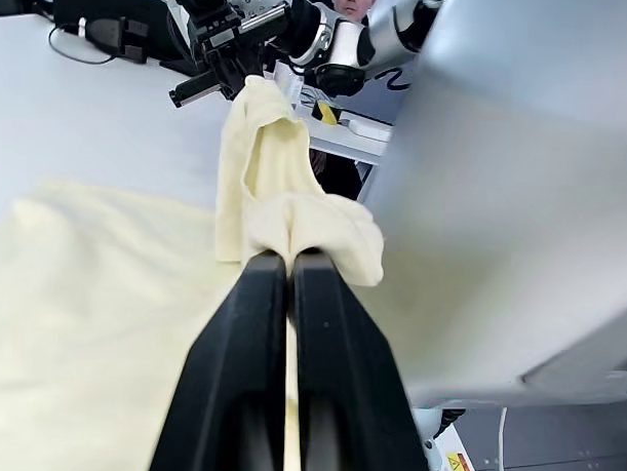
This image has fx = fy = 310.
Which of these is closer to the viewer: the surface at (605, 32) or the surface at (473, 52)? -> The surface at (605, 32)
Compare the depth of the surface at (469, 31) and the surface at (513, 86); which is closer to the camera? -> The surface at (513, 86)
Find the distance between the surface at (504, 109) and the surface at (473, 52). -> 3.6 centimetres
Estimate the distance between the camera and the surface at (314, 72). -> 39.0 centimetres
What's the z-distance of the surface at (504, 64) from the camera? -> 14.0 centimetres
